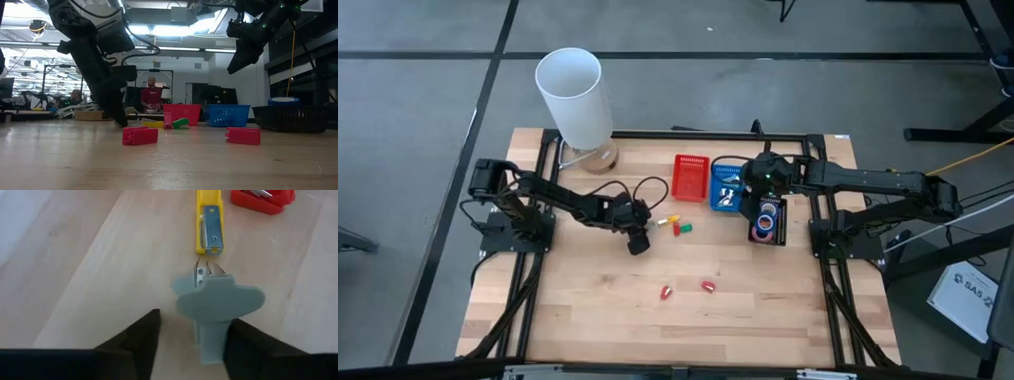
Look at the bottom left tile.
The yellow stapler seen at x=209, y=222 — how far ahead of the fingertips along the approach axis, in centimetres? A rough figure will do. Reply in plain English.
The remaining forward travel before the fingers are even with the yellow stapler seen at x=209, y=222 is 2 centimetres.

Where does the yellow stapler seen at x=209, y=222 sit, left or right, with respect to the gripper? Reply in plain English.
The side of the gripper that the yellow stapler seen at x=209, y=222 is on is the right.

